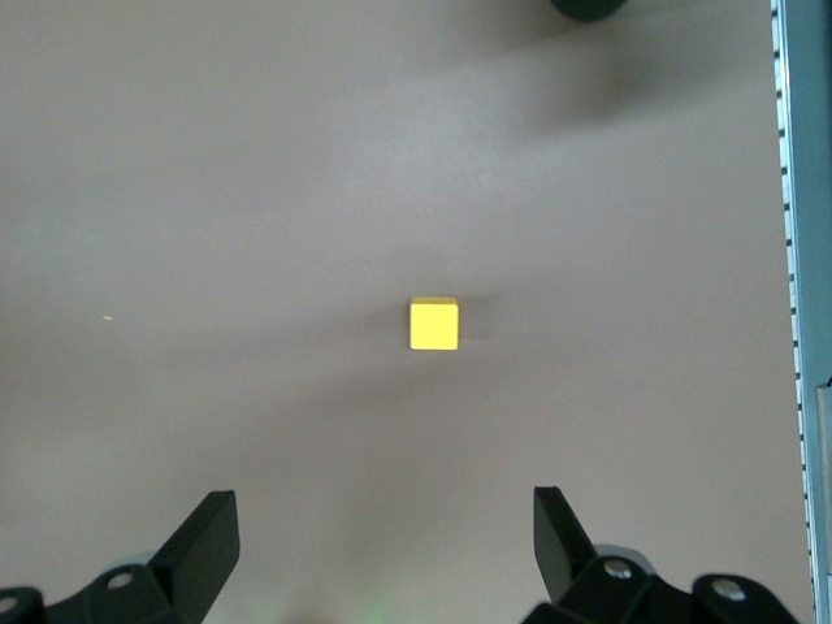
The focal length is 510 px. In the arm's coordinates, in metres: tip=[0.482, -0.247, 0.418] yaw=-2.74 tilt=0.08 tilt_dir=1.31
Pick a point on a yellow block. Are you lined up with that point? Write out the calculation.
Yellow block: pixel (434, 315)
Where the gripper would land: (422, 308)
Offset right in the picture ≈ 0.014 m
Offset up in the picture ≈ -0.007 m
Picture right, in the arm's axes = (cos(yaw), sin(yaw)) = (cos(-2.74), sin(-2.74)) = (-0.920, -0.391)
Picture up, in the arm's axes = (-sin(yaw), cos(yaw)) = (0.391, -0.920)
Move = offset right × picture right + offset up × picture up = 0.014 × (-0.920, -0.391) + (-0.007) × (0.391, -0.920) = (-0.016, 0.001) m
Goal = tip + move = (0.482, -0.247) + (-0.016, 0.001) = (0.466, -0.246) m
Distance to move = √((-0.016)² + 0.001²) = 0.016 m
Lined up (within 0.02 m)? 0.016 < 0.02, so yes
